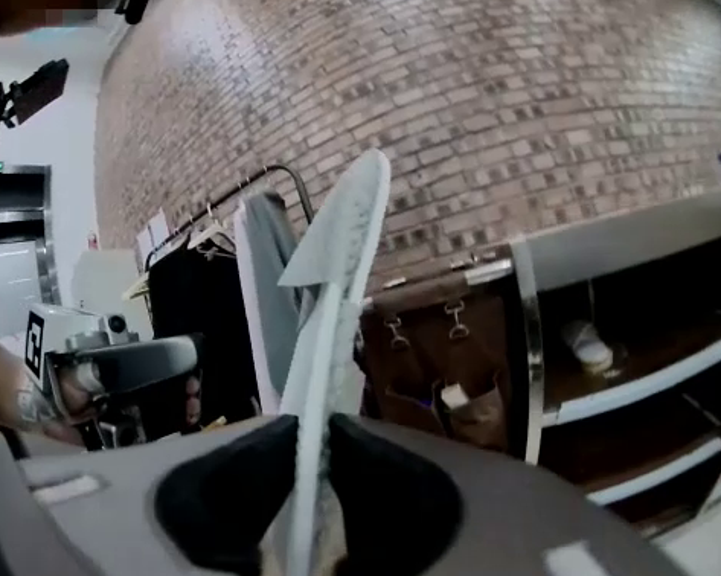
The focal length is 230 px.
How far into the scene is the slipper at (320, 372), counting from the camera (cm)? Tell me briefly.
9.7 centimetres.
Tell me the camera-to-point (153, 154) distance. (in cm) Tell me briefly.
The depth is 110.7 centimetres.
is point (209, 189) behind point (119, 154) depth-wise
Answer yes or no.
No
